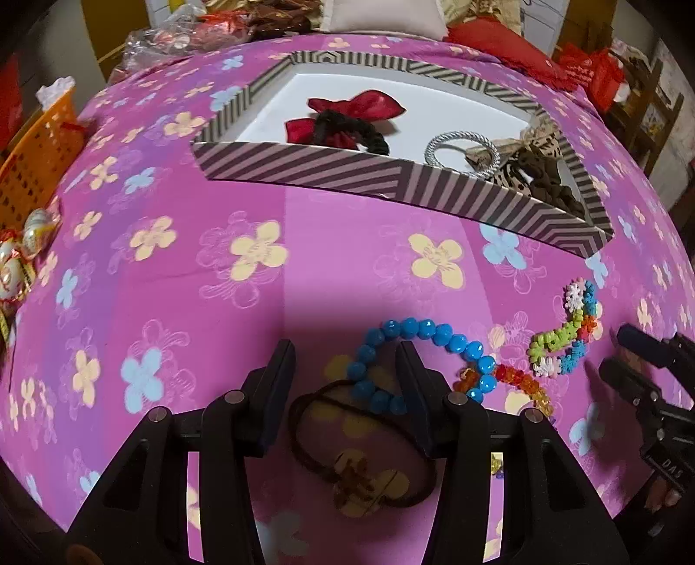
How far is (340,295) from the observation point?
5.54 inches

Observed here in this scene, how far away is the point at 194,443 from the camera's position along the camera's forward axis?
0.064 m

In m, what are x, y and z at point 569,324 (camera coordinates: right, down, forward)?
(0.148, 0.026, 0.128)

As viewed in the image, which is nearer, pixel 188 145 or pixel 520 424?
pixel 520 424

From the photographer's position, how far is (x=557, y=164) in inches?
7.69

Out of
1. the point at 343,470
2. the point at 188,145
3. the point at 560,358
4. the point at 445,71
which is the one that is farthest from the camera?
the point at 445,71

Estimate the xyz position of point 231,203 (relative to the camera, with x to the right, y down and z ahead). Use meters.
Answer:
(-0.078, -0.056, 0.168)

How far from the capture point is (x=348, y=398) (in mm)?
118

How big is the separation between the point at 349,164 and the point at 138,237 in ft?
0.535

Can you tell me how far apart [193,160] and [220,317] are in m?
0.156

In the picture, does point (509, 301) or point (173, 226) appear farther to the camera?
point (173, 226)

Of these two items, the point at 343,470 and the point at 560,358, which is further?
the point at 560,358

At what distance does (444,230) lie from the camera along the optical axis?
0.161m

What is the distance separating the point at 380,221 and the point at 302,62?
271mm

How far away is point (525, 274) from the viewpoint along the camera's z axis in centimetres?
14.9

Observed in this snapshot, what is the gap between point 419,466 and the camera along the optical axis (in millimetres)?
102

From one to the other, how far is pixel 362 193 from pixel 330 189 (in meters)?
0.022

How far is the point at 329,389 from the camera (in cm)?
12.0

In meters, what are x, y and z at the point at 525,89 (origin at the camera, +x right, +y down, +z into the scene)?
(0.371, -0.399, 0.339)

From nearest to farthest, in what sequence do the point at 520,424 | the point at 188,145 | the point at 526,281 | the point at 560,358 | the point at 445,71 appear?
1. the point at 520,424
2. the point at 560,358
3. the point at 526,281
4. the point at 188,145
5. the point at 445,71

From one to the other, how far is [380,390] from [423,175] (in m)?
0.118

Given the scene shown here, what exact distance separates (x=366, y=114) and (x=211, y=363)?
202 mm

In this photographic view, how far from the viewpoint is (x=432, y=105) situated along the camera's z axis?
0.235 metres
